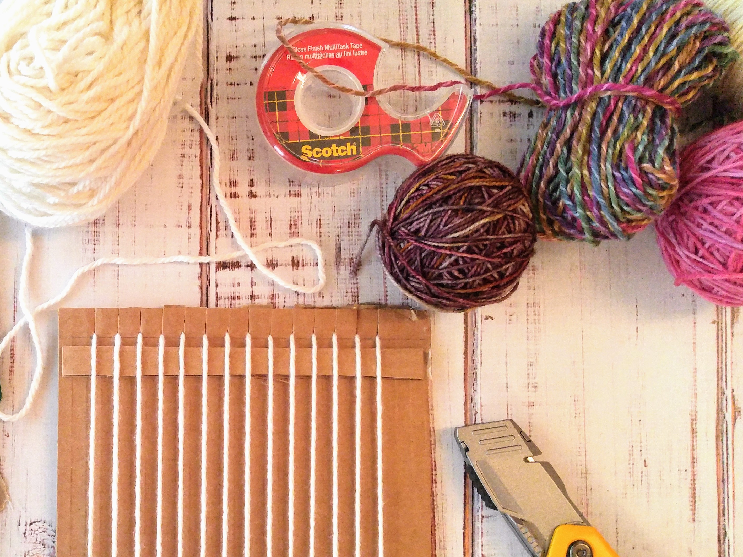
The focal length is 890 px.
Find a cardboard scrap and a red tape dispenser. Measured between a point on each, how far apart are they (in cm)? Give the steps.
Cardboard scrap: pixel (263, 493), depth: about 39.5 cm
Red tape dispenser: pixel (339, 114), depth: about 39.5 cm
Offset across the image: about 17.2 cm
Depth offset = 39.5 - 39.5 = 0.0 cm
Distance = sqrt(offset across the image^2 + depth offset^2) = sqrt(17.2^2 + 0.0^2) = 17.2 cm
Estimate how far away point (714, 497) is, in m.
0.41
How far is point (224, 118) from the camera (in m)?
0.41
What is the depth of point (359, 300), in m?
0.41
